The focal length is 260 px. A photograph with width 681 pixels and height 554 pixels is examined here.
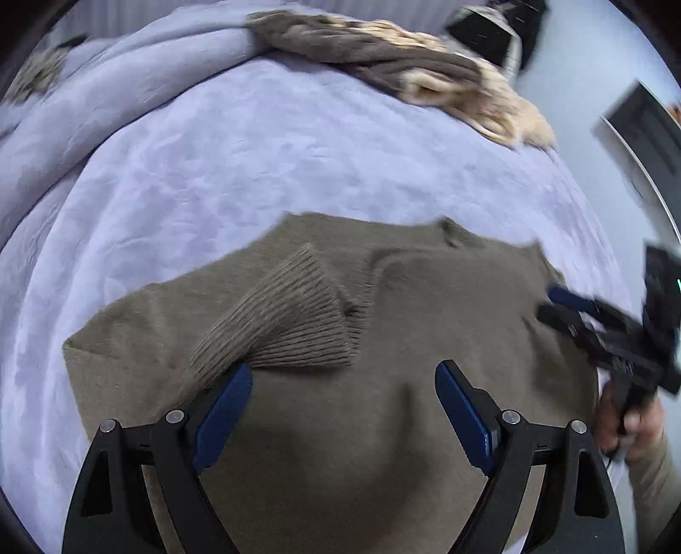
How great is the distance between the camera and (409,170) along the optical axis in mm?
234

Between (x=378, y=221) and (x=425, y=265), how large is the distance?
4.9cm

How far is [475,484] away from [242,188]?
0.870 ft

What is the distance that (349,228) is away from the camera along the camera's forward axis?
0.178 metres

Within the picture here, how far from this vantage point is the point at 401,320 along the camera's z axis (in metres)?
0.169

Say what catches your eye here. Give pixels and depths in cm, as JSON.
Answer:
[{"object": "ribbed cuff", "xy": [289, 324], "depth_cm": 12.1}]

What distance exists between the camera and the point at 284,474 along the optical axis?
4.28 inches

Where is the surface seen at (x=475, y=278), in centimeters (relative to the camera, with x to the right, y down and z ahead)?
(11.3, -1.2, 20.5)

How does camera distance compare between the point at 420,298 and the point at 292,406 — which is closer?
the point at 292,406

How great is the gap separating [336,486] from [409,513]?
54 mm

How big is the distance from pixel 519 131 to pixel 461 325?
0.547 metres

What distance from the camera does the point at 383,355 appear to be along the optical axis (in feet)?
0.509

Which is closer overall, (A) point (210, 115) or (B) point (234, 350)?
(B) point (234, 350)

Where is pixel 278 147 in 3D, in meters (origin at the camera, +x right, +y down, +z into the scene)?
(-0.053, -0.120, 0.192)

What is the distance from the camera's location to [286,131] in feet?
0.671

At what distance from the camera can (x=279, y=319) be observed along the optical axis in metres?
0.116

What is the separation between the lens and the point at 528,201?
293 millimetres

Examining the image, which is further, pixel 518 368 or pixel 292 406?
pixel 518 368
